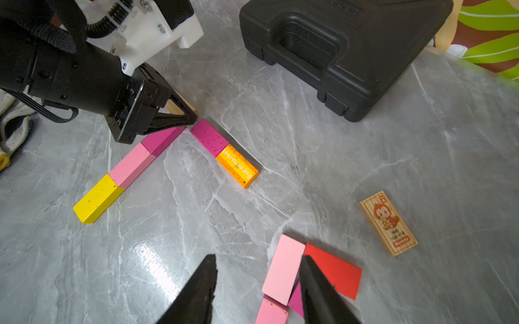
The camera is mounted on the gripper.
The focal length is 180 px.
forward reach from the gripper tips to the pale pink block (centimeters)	6.9
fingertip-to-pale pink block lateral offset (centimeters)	2.7 to the right
